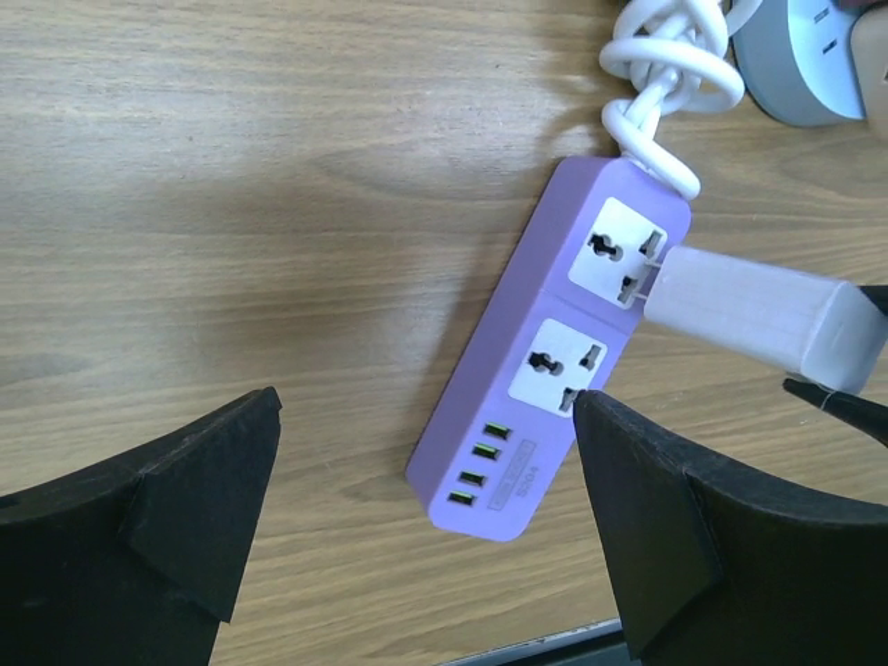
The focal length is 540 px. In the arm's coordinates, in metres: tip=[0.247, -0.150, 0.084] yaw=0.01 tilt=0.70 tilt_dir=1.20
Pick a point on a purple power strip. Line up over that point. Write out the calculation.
Purple power strip: at (497, 437)
Spot straight below the gripper: (376, 336)
Offset right in the image ≈ 0.041 m
Offset up in the image ≈ -0.036 m
Image right, in the arm's axes = (cos(yaw), sin(yaw)) = (cos(0.01), sin(0.01)) = (1.000, 0.010)
Image up, in the arm's axes = (-sin(yaw), cos(yaw)) = (-0.010, 1.000)
Move = offset right × image right + offset up × image up = 0.041 × (1.000, 0.010) + (-0.036) × (-0.010, 1.000) = (0.041, -0.036) m
Target = tip + move = (0.247, -0.150) + (0.041, -0.036) = (0.288, -0.186) m
Distance to move = √(0.041² + (-0.036)²) = 0.055 m
Already lined up (within 0.02 m)? 0.055 ≥ 0.02, so no
